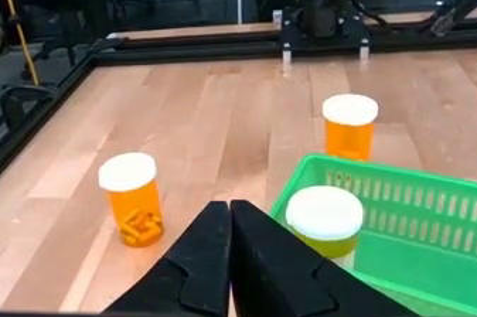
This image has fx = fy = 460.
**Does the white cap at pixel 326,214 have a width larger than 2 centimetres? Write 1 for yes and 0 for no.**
1

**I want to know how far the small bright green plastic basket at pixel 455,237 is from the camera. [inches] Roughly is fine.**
13 inches.

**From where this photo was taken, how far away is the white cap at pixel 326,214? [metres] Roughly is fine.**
Roughly 0.28 metres.

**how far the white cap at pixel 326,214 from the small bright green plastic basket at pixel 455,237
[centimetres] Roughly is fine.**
12 centimetres

